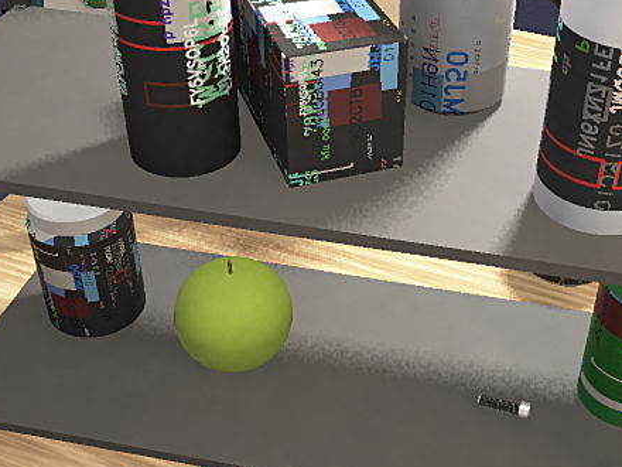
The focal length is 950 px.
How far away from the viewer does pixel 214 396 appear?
653 mm

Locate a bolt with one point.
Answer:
[506,406]

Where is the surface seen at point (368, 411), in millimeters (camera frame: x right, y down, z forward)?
(39, 119, 639)

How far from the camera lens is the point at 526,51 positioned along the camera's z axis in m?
1.060

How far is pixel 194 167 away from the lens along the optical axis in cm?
50.7

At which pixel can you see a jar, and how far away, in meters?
(86, 266), 0.654 meters

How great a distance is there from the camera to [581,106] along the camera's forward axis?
429 mm

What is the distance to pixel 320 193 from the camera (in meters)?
0.496

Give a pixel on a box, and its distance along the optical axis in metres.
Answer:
(317,64), 0.460 metres

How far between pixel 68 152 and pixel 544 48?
688 mm

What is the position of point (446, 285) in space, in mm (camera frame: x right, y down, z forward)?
(107, 41, 749)

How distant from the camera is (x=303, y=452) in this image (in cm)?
61.4

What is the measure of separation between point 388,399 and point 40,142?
28.0cm

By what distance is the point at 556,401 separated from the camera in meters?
0.640

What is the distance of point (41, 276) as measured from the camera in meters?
0.675
